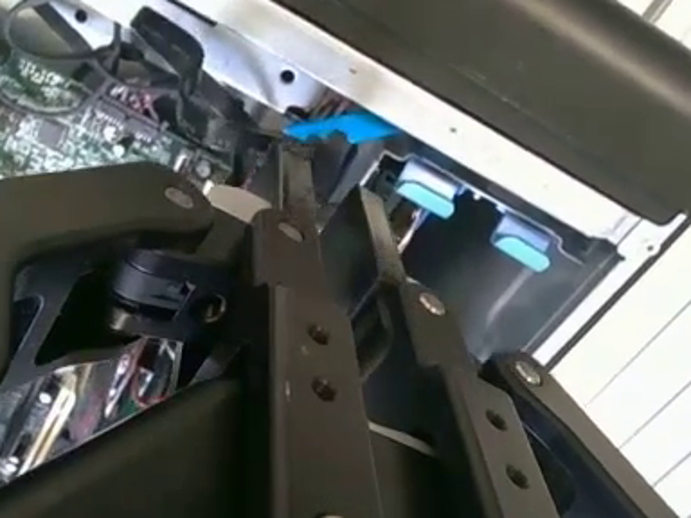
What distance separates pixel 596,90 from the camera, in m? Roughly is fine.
Approx. 0.17 meters
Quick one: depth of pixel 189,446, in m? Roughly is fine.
Approx. 0.08 meters
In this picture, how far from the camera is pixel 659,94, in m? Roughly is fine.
Approx. 0.17 meters
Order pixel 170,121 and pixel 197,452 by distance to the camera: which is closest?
Pixel 197,452
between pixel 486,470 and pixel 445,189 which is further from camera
Pixel 445,189
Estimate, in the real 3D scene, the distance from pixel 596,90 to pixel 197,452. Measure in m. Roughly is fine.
Approx. 0.13 meters
